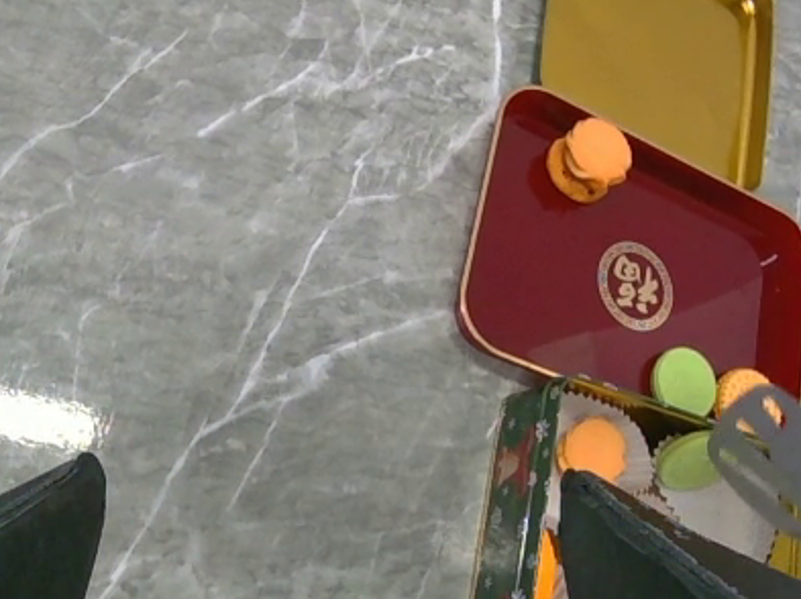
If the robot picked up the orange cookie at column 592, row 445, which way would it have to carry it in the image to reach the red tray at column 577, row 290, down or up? up
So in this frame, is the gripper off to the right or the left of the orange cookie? left
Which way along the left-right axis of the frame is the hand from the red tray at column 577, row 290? left
